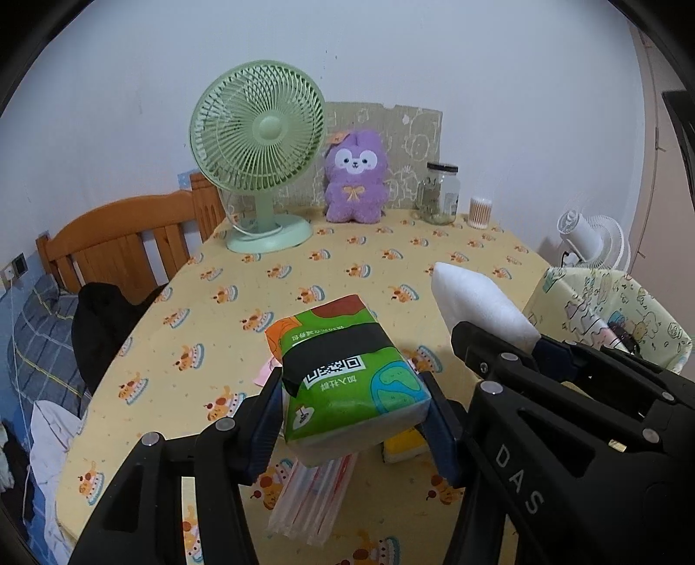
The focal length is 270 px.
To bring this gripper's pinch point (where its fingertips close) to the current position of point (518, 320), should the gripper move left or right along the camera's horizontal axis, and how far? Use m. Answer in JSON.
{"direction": "right", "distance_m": 0.078}

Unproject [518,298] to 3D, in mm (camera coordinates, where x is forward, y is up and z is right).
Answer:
(331, 8, 243)

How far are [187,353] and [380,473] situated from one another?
8.86 inches

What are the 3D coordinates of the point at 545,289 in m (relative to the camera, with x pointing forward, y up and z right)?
(0.191, 0.013, 0.174)

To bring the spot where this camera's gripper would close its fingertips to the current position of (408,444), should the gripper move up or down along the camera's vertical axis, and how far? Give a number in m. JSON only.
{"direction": "down", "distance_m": 0.056}

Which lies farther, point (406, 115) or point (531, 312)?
point (406, 115)

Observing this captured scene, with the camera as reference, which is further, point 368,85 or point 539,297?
point 368,85

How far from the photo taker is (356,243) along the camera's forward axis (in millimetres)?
475

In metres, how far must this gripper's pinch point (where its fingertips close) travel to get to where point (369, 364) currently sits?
0.036

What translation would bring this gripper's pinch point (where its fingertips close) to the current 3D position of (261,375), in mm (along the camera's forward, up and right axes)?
(97, -29, -80)

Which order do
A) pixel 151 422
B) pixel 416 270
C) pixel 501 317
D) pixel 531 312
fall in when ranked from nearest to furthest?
pixel 501 317, pixel 151 422, pixel 531 312, pixel 416 270

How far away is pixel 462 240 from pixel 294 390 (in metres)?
0.501

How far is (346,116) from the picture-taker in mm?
522

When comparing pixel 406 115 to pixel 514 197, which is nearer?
pixel 406 115

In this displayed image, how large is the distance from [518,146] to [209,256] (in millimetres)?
842

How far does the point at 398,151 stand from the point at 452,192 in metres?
0.175

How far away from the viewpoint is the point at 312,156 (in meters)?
0.396

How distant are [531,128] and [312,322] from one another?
2.816 feet

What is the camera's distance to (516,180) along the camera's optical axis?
0.623 metres

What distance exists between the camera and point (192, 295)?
336 mm

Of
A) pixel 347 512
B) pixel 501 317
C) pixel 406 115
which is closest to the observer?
pixel 501 317

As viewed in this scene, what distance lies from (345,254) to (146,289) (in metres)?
0.717

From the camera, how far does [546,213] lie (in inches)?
26.79

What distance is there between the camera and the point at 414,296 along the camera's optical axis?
0.336 meters

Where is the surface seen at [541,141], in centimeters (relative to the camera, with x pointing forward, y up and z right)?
(54.2, 49.3, 57.8)

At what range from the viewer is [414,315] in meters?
0.303

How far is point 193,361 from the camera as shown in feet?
0.782
